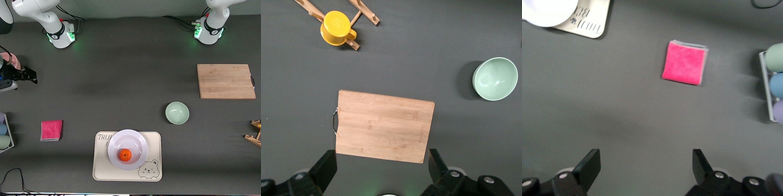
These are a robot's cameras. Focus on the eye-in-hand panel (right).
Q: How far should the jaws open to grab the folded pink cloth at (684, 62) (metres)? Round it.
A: It's about 0.12 metres across.
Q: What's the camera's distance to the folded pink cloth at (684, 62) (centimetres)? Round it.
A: Its depth is about 48 centimetres.
